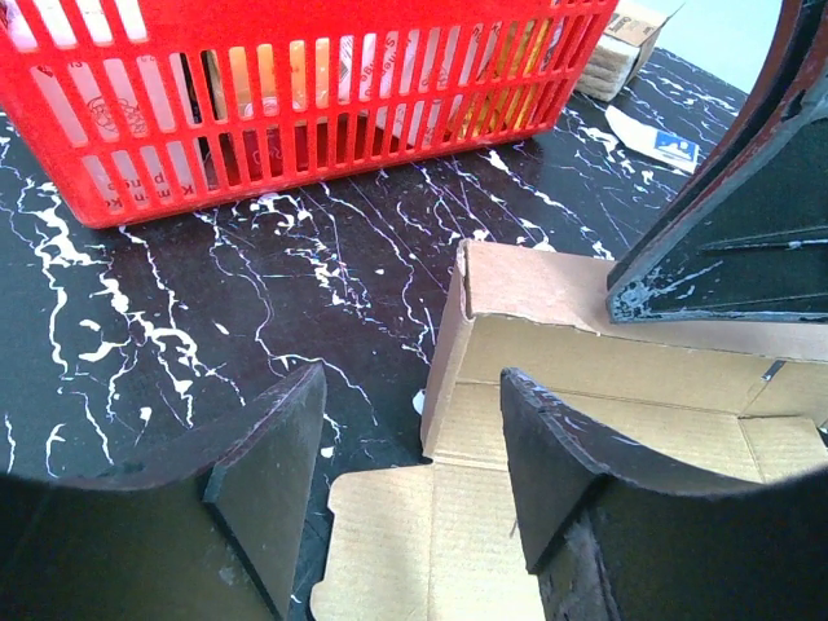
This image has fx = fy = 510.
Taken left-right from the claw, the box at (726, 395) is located 16.8 centimetres to the right.
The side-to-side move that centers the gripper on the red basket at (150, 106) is 13.8 centimetres to the left.
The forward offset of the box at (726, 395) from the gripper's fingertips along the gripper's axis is 6.1 centimetres.
